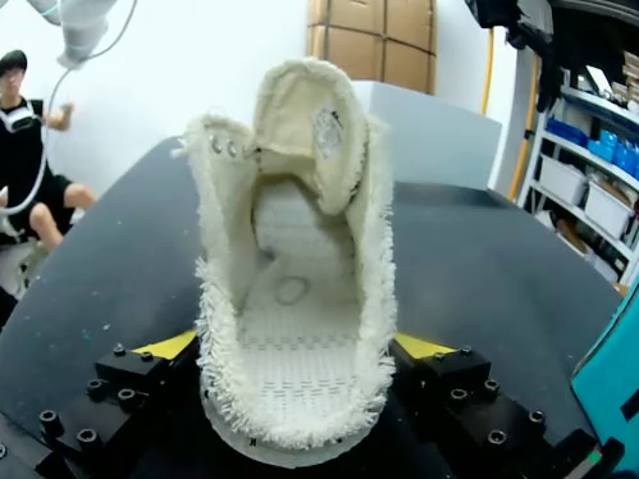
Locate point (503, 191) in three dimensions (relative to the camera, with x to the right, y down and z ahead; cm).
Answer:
(156.0, -39.9, 187.7)

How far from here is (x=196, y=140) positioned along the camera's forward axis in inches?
4.22

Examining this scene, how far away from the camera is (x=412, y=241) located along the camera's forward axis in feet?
0.792

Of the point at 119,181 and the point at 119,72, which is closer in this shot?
the point at 119,181

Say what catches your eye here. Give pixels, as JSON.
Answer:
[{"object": "shoe", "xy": [290, 310]}]

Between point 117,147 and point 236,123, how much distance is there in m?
1.624

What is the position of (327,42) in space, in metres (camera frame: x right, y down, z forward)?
(0.062, -1.026, 1.151)

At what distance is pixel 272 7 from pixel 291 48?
28.1cm

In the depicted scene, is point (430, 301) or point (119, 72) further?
point (119, 72)

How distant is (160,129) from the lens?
1251 millimetres

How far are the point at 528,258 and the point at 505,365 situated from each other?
0.183m

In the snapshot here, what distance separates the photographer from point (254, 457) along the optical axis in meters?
0.066

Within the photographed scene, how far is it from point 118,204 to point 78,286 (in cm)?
14.6

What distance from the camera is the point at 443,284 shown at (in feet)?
0.615

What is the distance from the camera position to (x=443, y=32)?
4.125 feet

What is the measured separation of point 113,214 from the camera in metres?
0.222

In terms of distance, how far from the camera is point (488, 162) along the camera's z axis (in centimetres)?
43.2

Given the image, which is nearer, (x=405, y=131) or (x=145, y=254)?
(x=145, y=254)
